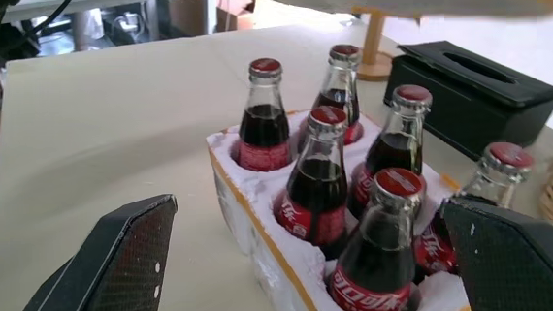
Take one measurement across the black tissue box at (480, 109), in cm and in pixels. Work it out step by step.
Physical size ~ 22.7 cm
Endpoints: (390, 72), (538, 133)
Size in pixels = sqrt((538 - 390)**2 + (133 - 72)**2) = 160 px
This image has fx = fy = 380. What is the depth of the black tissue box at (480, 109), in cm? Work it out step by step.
Distance from the camera = focal length * physical size / size in pixels = 380 * 22.7 / 160 = 53.9 cm
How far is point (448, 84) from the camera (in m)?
0.531
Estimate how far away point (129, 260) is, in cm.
7.1
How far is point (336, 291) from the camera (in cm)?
25.3
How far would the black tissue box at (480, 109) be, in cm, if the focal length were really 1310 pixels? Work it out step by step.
Distance from the camera = focal length * physical size / size in pixels = 1310 * 22.7 / 160 = 185.9 cm
